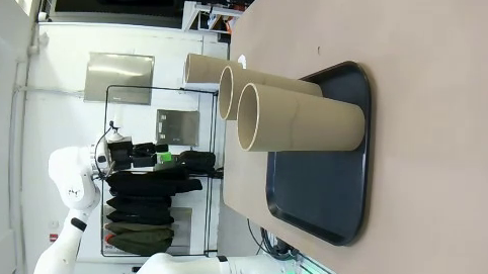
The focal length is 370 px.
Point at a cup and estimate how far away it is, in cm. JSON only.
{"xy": [278, 119], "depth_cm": 41.9}
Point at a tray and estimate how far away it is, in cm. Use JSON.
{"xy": [315, 188], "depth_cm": 60.2}
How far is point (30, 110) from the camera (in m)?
3.752
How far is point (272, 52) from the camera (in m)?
0.794
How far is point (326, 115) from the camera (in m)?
0.443
